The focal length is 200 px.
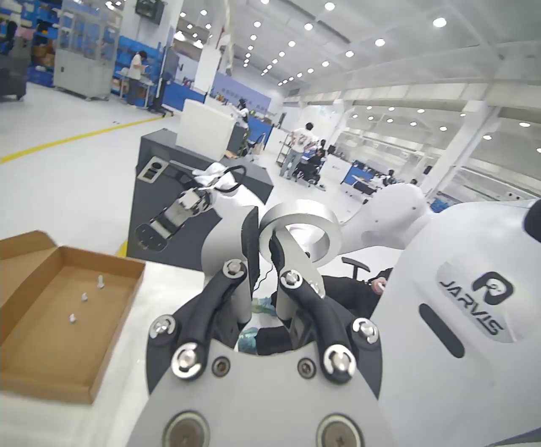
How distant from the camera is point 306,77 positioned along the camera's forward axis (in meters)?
6.563

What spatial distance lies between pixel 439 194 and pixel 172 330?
7188mm

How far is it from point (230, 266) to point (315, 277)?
0.132ft

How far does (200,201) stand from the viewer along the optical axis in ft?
1.281

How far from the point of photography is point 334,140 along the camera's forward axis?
6.772 m

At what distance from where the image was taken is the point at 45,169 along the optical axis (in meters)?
1.909

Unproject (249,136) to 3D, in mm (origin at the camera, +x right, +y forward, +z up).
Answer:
(-303, 4553, 2023)

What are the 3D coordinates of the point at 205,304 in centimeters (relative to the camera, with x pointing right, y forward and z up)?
(-2.2, 7.6, -3.0)

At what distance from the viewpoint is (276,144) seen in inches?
246.97

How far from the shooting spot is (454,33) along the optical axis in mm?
3245

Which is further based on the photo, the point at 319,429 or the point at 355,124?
the point at 355,124

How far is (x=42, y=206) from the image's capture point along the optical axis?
155.0cm

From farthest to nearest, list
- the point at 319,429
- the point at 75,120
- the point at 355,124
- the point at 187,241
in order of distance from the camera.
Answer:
the point at 355,124
the point at 75,120
the point at 187,241
the point at 319,429

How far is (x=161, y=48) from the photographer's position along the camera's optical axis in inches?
163.15

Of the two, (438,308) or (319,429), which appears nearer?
(319,429)

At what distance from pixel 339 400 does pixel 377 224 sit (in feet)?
1.452

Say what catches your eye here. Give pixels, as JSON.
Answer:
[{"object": "thick silver metal ring", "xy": [327, 236]}]

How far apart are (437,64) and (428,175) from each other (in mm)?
2598
